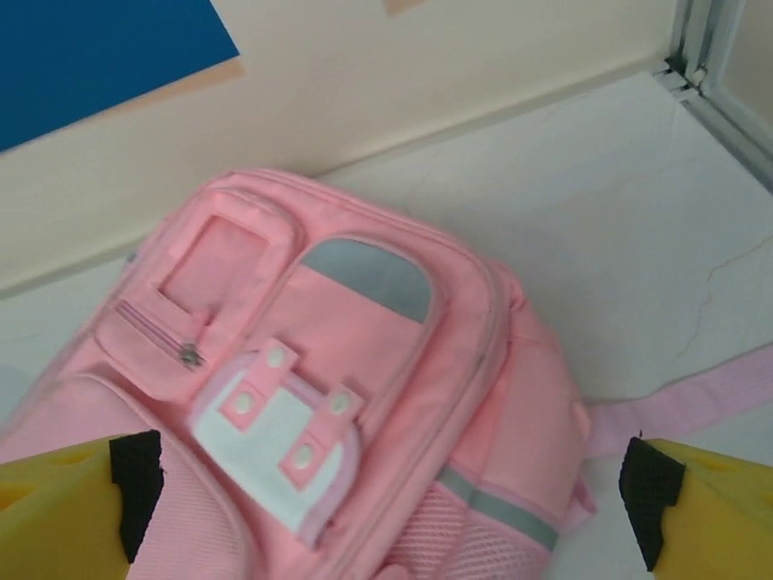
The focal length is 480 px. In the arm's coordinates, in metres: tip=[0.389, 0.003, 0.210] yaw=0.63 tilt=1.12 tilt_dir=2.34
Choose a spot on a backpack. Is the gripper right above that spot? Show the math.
Backpack: at (353, 383)
Where the gripper would land: (483, 557)
Gap right in the picture ≈ -0.060 m
Gap up in the picture ≈ 0.086 m
Picture right, in the arm's axes = (cos(yaw), sin(yaw)) = (cos(0.63), sin(0.63)) = (0.808, 0.589)
Picture up, in the arm's axes = (-sin(yaw), cos(yaw)) = (-0.589, 0.808)
Move = gap right * picture right + gap up * picture up = -0.060 * (0.808, 0.589) + 0.086 * (-0.589, 0.808) = (-0.099, 0.034) m
New position = tip + move = (0.389, 0.003) + (-0.099, 0.034) = (0.290, 0.037) m
Distance to move = sqrt((-0.099)^2 + 0.034^2) = 0.105 m
Lined up (within 0.02 m)? 0.105 >= 0.02, so no
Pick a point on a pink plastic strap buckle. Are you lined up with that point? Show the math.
Pink plastic strap buckle: at (243, 405)
Where the gripper would land: (483, 557)
Gap right in the picture ≈ -0.130 m
Gap up in the picture ≈ 0.082 m
Picture right, in the arm's axes = (cos(yaw), sin(yaw)) = (cos(0.63), sin(0.63)) = (0.808, 0.589)
Picture up, in the arm's axes = (-sin(yaw), cos(yaw)) = (-0.589, 0.808)
Move = gap right * picture right + gap up * picture up = -0.130 * (0.808, 0.589) + 0.082 * (-0.589, 0.808) = (-0.153, -0.010) m
New position = tip + move = (0.389, 0.003) + (-0.153, -0.010) = (0.236, -0.007) m
Distance to move = sqrt((-0.153)^2 + (-0.010)^2) = 0.153 m
Lined up (within 0.02 m)? 0.153 >= 0.02, so no
